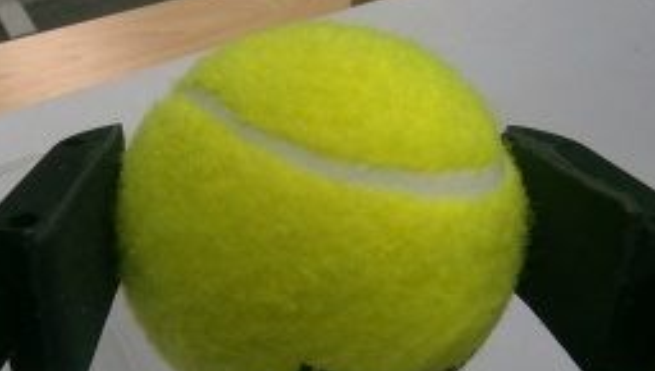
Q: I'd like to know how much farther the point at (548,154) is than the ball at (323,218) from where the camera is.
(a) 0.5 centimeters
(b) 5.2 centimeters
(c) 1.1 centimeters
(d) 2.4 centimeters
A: d
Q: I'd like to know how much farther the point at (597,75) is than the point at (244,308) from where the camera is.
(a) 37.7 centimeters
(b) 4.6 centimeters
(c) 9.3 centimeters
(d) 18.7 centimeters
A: a
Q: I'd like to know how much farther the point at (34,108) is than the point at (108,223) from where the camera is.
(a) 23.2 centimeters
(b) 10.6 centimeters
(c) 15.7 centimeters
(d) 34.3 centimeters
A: a
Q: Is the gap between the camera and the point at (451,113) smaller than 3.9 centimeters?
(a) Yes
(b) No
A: b
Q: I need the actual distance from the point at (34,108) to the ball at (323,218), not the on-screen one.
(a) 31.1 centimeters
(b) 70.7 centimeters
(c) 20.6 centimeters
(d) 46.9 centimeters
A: a
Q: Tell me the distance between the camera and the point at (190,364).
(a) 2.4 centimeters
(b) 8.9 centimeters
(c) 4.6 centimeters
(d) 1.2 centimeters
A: b
